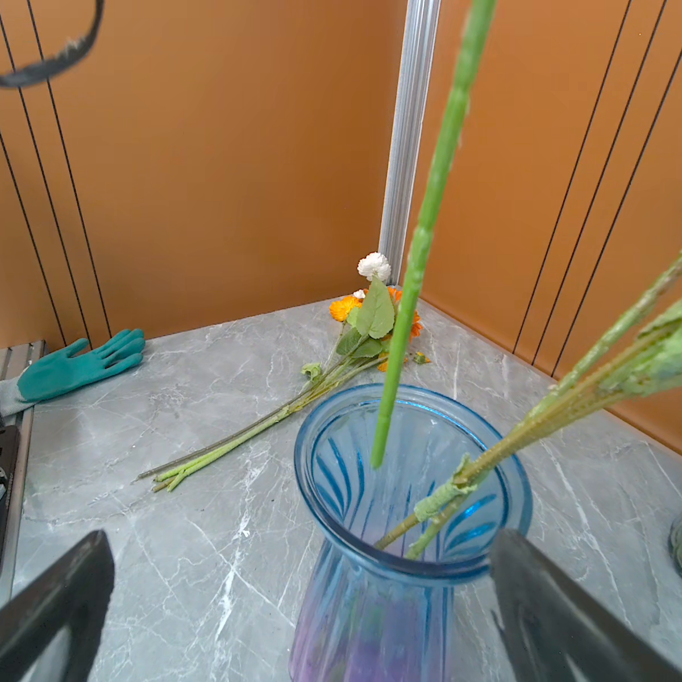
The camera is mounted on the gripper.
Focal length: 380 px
the vase at pixel <373, 626> distance to camera = 18.1 cm
required vertical end effector shift to the vase at pixel <373, 626>, wrist frame = 11.0 cm down
sideways move to the vase at pixel <373, 626> = 3.3 cm to the right
